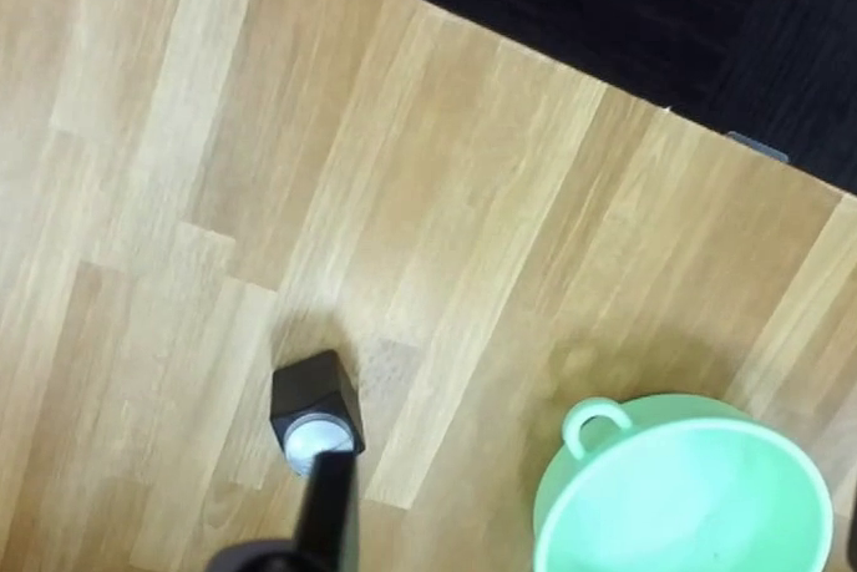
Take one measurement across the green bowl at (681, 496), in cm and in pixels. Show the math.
Actual size ≈ 15.5 cm
Opposite edges: (535, 532), (831, 532)
Apparent size = 831 - 535 = 296 px
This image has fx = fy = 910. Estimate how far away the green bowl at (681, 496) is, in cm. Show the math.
Depth = focal length · actual size / apparent size = 910 · 15.5 / 296 = 47.7 cm
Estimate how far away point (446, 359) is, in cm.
47.6
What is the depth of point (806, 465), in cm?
45.3
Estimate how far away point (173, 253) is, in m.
0.438
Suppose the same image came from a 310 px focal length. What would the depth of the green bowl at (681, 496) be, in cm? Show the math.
Depth = focal length · actual size / apparent size = 310 · 15.5 / 296 = 16.2 cm
